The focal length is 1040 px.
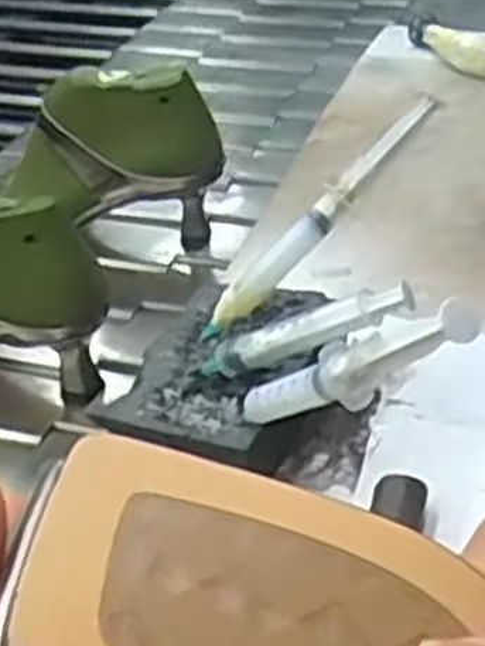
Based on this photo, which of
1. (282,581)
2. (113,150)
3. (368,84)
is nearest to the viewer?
(282,581)

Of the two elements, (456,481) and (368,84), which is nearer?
(456,481)

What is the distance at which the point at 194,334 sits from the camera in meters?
0.542

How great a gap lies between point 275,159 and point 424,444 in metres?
0.457

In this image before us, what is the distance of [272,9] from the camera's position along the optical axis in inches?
49.01

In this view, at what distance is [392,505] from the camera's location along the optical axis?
0.451 metres

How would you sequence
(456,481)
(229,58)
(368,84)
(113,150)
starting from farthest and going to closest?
(229,58), (368,84), (113,150), (456,481)

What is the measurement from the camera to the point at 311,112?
968mm

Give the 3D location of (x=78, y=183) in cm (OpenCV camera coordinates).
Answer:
(-11.6, -9.9, 74.5)

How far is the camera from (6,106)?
1.037 metres

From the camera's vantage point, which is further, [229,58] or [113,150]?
[229,58]

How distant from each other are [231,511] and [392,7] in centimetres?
110.7

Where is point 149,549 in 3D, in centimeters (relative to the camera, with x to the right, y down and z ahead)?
(-1.6, 3.8, 17.6)

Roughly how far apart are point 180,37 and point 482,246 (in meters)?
0.645

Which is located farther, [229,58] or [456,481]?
[229,58]

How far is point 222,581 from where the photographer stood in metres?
0.177

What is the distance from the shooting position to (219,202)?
85.3 cm

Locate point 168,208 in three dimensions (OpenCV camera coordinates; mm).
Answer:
(-56, -88, 799)

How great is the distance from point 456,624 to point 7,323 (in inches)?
17.52

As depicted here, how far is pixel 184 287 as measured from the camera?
29.96 inches

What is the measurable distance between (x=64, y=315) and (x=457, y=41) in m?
0.472

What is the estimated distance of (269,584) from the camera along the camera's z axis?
18.0 cm

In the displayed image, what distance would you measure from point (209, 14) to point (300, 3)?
11.1 cm
